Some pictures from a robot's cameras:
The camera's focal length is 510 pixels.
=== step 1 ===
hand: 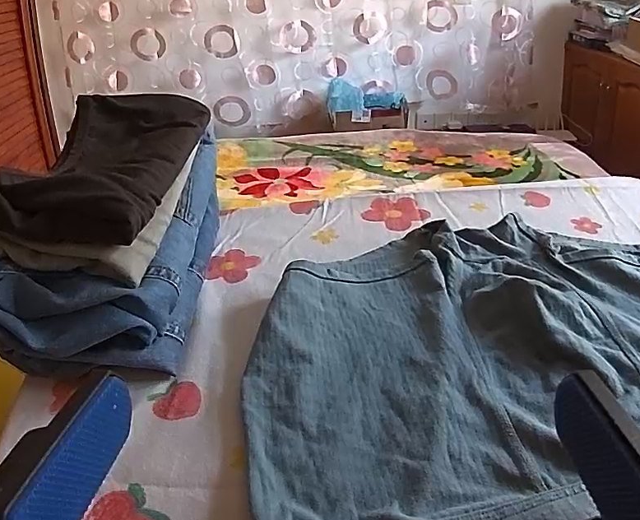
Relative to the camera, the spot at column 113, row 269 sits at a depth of thirty centimetres.
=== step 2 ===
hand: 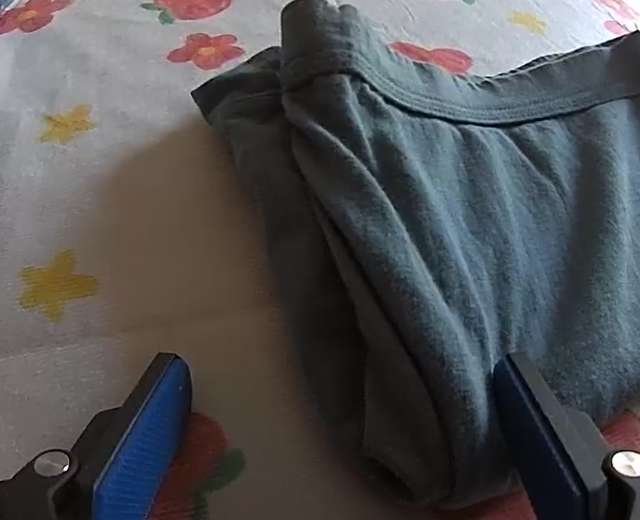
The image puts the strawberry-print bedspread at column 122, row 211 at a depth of fifteen centimetres.
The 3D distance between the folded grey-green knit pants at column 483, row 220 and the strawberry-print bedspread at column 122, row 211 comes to eleven centimetres.
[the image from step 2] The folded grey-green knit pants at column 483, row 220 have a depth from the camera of fourteen centimetres.
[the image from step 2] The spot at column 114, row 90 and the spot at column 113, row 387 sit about thirteen centimetres from each other.
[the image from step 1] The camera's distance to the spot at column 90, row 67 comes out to one hundred ninety-one centimetres.
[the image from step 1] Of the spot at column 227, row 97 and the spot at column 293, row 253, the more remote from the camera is the spot at column 227, row 97.
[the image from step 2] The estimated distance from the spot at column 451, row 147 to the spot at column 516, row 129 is three centimetres.
